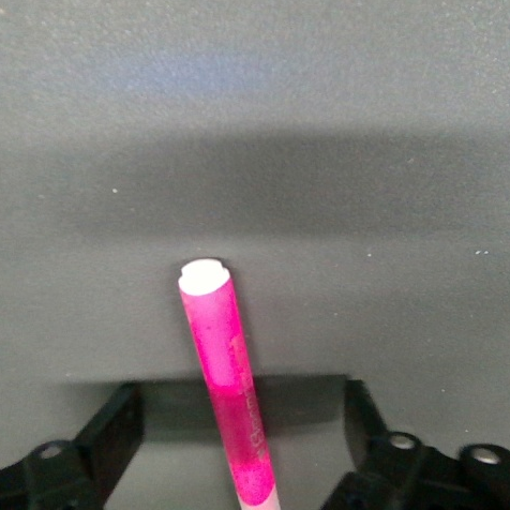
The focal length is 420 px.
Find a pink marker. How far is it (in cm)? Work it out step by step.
Pixel: (227, 381)
Endpoints: (208, 391), (253, 381)
Size in pixels = sqrt((253 - 208)^2 + (391 - 381)^2) = 46 px
True size: about 1.5 cm
Distance from the camera = focal length * true size / size in pixels = 420 * 1.5 / 46 = 13.7 cm
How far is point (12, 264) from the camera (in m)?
0.13
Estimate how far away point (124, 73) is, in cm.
10.8
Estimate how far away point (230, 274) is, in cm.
13.2
